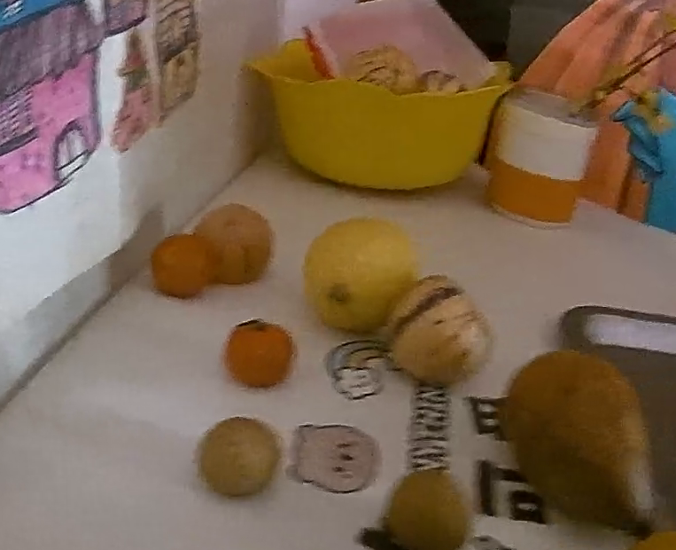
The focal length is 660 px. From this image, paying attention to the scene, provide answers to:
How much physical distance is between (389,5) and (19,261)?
0.421 m

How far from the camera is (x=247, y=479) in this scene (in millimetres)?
206

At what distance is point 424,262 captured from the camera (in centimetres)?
42.5

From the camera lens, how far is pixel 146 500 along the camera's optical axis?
203mm

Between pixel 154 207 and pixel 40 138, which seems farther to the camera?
pixel 154 207

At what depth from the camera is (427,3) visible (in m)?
0.558

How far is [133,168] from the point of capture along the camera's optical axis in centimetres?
30.4

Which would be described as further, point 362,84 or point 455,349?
point 362,84

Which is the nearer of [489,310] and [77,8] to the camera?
[77,8]

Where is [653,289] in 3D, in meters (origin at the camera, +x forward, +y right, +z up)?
(0.462, 0.241, 0.000)

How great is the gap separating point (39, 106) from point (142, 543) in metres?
0.161

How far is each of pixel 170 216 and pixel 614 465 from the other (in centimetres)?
29.2

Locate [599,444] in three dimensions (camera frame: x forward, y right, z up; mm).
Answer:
(209, 92, -54)

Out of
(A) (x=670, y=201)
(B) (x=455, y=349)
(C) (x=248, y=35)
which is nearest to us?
(B) (x=455, y=349)

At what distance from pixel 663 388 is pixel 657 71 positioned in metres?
0.629

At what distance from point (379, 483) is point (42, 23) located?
210 mm

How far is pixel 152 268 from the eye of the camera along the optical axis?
0.330 meters

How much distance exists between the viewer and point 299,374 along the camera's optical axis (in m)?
0.289

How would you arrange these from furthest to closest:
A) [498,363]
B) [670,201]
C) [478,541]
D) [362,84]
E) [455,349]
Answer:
[670,201] → [362,84] → [498,363] → [455,349] → [478,541]

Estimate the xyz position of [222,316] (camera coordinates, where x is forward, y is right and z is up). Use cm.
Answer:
(32.5, -5.7, -2.0)

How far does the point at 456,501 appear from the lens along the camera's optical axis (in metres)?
0.198

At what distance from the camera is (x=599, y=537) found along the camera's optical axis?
220mm
